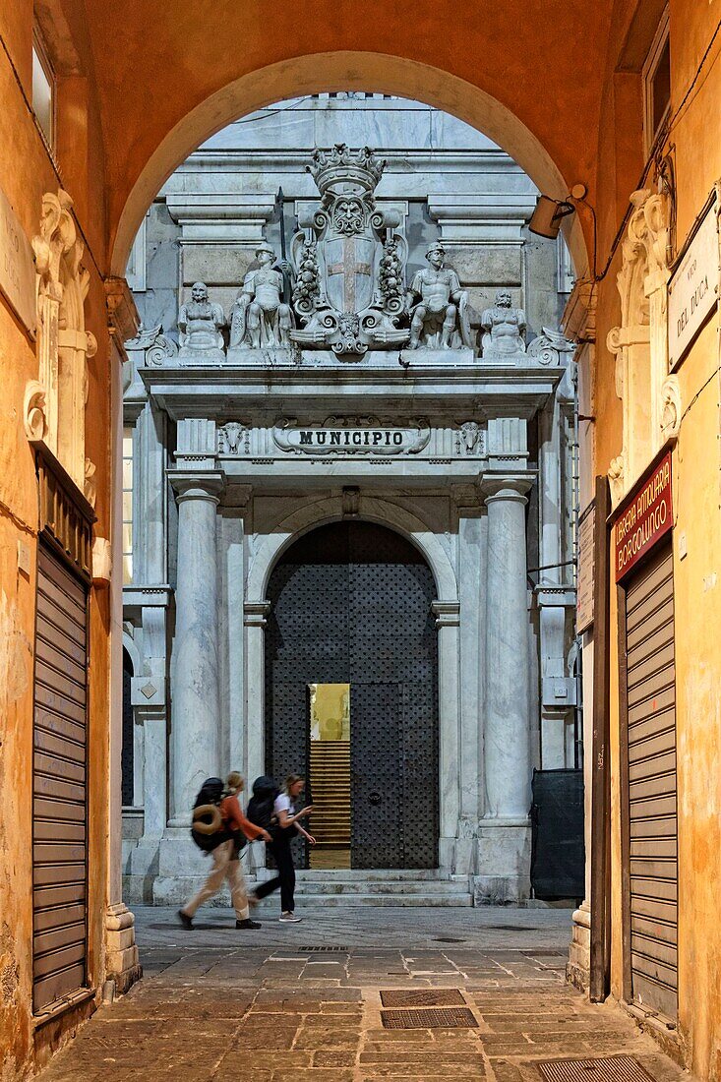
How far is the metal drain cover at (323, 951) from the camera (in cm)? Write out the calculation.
Opposite edges: (298, 950), (348, 950)
True span ≈ 36.6 cm
Span in pixels = 348 − 298 = 50 px
Focal length ≈ 1510 px
Depth = focal length × true span ÷ span in pixels = 1510 × 36.6 ÷ 50 = 1105.3 cm
